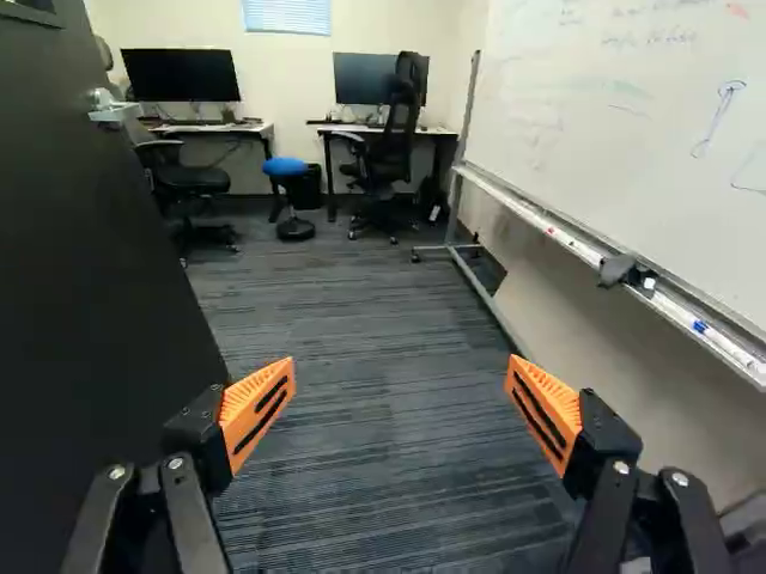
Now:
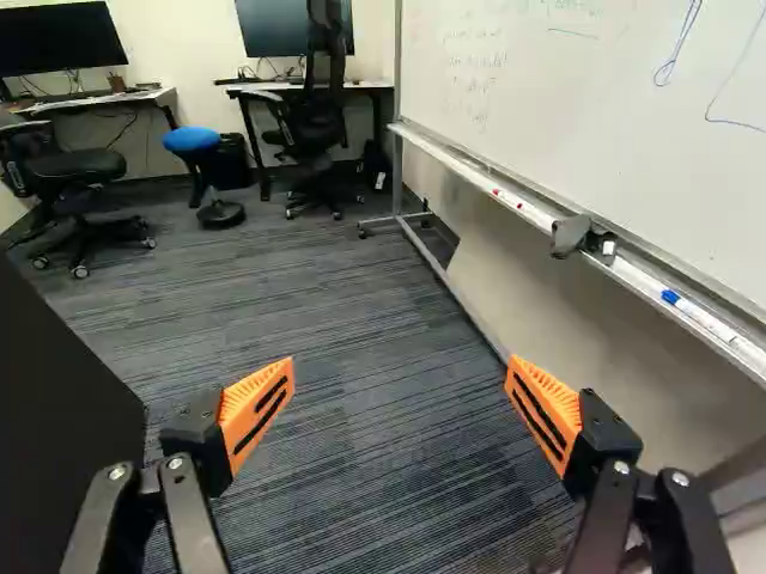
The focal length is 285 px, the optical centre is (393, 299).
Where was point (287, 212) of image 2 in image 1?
[350, 233]
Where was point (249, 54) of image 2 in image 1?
[338, 101]
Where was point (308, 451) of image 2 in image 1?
[357, 436]
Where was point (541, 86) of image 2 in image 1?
[597, 148]
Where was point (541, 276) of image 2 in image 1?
[586, 309]
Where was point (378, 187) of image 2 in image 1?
[432, 218]
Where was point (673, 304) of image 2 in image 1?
[702, 332]
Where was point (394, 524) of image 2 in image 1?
[429, 512]
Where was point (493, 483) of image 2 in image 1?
[525, 494]
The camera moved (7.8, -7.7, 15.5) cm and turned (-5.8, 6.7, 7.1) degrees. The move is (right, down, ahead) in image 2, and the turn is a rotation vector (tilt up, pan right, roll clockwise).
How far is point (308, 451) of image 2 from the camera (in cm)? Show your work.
In image 1: (357, 436)
Lens distortion: small
Without the rotation = (357, 436) rotated by (5.8, -6.7, -7.1) degrees = (340, 409)
Parallax in y = 409 − 451 = -42 px
Pixels from centre = 409 − 299 = 110 px
Depth = (focal length × move down − pixels from centre × move ahead) / parallax = (285 × (-7.7) − 110 × 15.5) / (-42) = (-2194.5 − 1705) / (-42) = -3899.5 / (-42) = 92.8 cm
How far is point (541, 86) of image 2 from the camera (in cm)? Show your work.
In image 1: (597, 148)
Lens distortion: small
Without the rotation = (597, 148) rotated by (5.8, -6.7, -7.1) degrees = (540, 99)
Parallax in y = 99 − 86 = 13 px
Pixels from centre = 99 − 299 = -200 px
Depth = (focal length × move down − pixels from centre × move ahead) / parallax = (285 × (-7.7) − (-200) × 15.5) / 13 = (-2194.5 − (-3100)) / 13 = 905.5 / 13 = 69.7 cm
